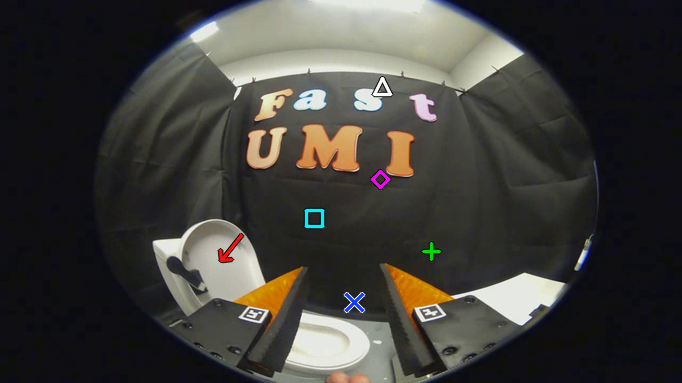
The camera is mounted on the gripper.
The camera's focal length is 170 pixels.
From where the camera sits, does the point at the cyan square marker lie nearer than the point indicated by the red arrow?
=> no
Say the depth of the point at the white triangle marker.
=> about 102.5cm
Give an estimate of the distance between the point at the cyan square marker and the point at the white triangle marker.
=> about 118.6cm
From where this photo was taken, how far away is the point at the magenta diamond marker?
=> about 98.6cm
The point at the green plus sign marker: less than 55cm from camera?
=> no
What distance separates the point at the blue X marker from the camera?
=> about 97.2cm
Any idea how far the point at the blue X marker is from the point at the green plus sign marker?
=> about 63.0cm
